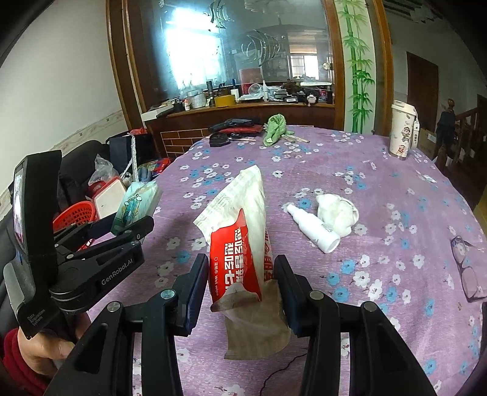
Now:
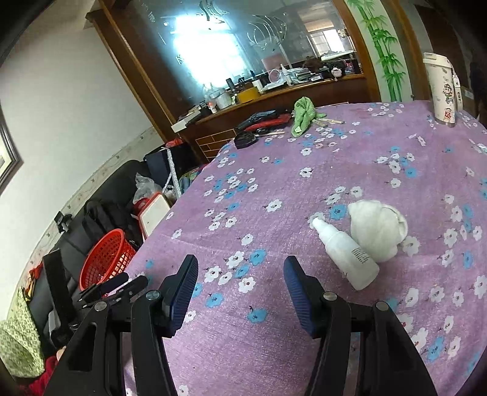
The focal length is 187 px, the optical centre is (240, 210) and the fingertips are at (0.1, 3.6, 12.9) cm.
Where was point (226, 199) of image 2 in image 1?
[205, 186]
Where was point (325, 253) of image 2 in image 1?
[297, 229]
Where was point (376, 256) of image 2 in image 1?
[337, 231]
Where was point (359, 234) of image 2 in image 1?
[324, 214]
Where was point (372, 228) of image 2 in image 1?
[334, 211]
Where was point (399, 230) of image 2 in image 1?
[353, 216]
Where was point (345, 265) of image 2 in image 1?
[315, 235]
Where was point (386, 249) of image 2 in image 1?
[344, 227]
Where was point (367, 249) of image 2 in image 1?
[330, 225]
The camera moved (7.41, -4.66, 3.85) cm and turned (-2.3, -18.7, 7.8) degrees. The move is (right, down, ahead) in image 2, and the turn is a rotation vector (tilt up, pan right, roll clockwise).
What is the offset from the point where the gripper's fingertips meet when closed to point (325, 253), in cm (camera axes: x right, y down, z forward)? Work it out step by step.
In image 1: (297, 229)
Lens distortion: too large to triangulate
Depth ~ 19.0 cm
Right of the camera ~ 9.5 cm
Down from the camera ~ 4.8 cm
Offset = (right, down, depth) - fingertips = (9.5, 4.8, 19.0) - (0.1, 3.6, 12.9) = (9.4, 1.2, 6.1) cm
Between the fingers? no
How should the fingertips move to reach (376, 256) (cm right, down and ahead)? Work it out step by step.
In image 1: (337, 231)
Lens distortion: too large to triangulate
Depth ~ 14.3 cm
Right of the camera ~ 13.3 cm
Down from the camera ~ 4.5 cm
Offset = (right, down, depth) - fingertips = (13.3, 4.5, 14.3) - (0.1, 3.6, 12.9) = (13.2, 0.9, 1.4) cm
Between the fingers? no
